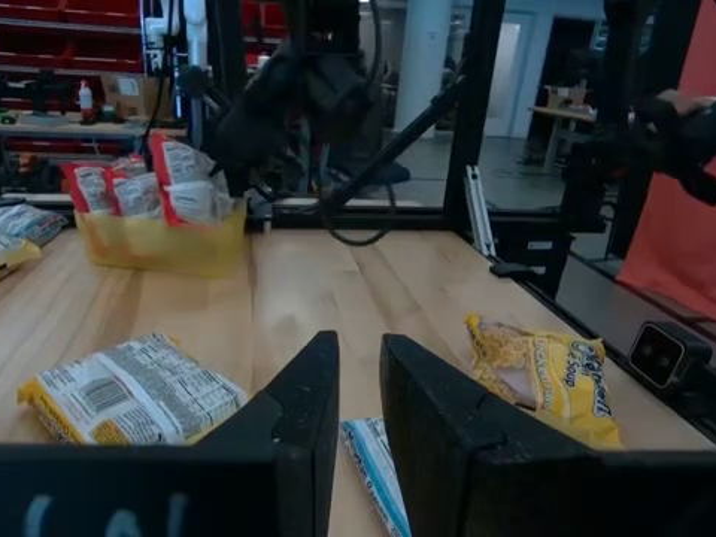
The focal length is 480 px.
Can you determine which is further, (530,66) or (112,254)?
(530,66)

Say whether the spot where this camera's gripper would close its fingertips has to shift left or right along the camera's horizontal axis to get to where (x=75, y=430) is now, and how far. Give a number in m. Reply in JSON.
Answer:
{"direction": "left", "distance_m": 0.172}

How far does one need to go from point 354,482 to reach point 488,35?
0.652 metres

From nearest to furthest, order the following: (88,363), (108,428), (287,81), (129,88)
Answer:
(108,428), (88,363), (287,81), (129,88)

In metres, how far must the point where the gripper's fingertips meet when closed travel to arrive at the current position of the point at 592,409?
0.309

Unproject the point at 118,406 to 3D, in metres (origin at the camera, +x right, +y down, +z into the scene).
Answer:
(-0.152, 0.088, 0.294)

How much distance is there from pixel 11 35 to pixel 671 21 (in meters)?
4.344

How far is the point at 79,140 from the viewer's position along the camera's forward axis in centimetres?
270.8

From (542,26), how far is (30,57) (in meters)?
4.168

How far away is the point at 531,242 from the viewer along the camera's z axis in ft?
2.829

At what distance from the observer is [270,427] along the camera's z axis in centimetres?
6.2

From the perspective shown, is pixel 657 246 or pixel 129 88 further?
pixel 657 246

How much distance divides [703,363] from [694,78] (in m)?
3.100

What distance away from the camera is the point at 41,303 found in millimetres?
468

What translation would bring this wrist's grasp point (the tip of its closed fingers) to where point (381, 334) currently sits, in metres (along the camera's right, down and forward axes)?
(0.020, 0.046, 0.373)

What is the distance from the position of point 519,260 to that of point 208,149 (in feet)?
1.850

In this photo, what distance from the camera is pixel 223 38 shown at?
0.625 m

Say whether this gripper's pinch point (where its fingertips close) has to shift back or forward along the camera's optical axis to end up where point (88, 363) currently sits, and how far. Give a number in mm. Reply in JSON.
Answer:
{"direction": "forward", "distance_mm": 218}

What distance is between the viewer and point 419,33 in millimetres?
4291

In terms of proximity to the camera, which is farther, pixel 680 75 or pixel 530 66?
pixel 530 66

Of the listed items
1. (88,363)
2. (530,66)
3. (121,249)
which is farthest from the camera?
(530,66)

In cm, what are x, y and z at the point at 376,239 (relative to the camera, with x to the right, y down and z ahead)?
(2.7, -4.4, 73.8)

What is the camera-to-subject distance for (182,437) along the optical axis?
28.6cm

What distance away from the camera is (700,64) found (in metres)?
2.768

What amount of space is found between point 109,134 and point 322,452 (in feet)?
9.212

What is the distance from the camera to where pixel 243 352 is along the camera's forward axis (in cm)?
42.8

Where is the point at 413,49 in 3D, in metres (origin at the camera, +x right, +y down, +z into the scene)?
(0.487, -1.936, 4.332)
